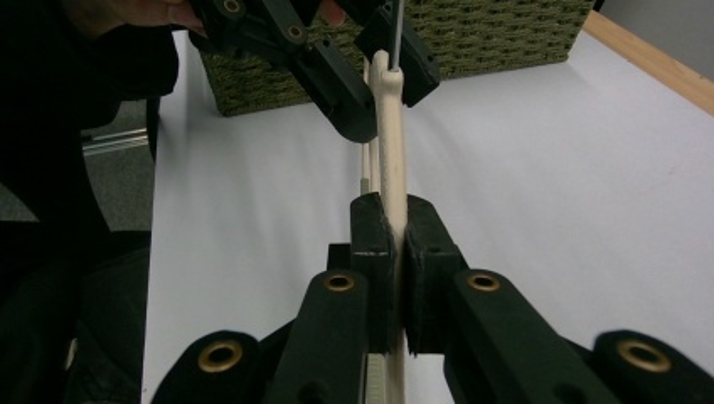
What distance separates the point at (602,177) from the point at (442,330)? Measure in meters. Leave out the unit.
0.280

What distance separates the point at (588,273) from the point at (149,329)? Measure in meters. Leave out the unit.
0.275

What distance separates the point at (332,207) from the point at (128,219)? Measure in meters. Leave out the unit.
1.010

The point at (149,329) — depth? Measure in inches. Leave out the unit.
8.4

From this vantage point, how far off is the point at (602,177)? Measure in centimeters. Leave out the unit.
29.1

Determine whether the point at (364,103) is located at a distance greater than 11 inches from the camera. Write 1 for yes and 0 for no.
0

